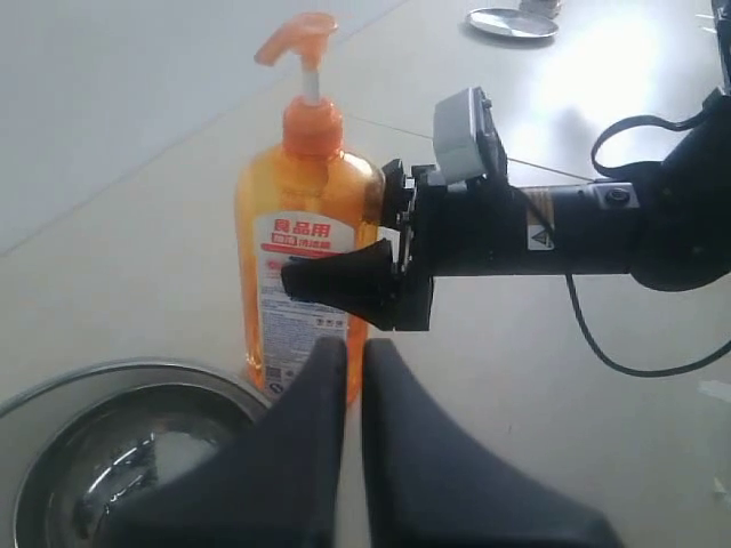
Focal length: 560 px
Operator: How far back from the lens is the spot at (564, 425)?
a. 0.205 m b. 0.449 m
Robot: b
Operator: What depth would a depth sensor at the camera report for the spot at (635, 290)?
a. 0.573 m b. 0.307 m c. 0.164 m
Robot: a
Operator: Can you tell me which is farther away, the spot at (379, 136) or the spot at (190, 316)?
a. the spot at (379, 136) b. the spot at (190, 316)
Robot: a
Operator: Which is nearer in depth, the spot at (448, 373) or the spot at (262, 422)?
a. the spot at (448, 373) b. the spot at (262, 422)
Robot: b
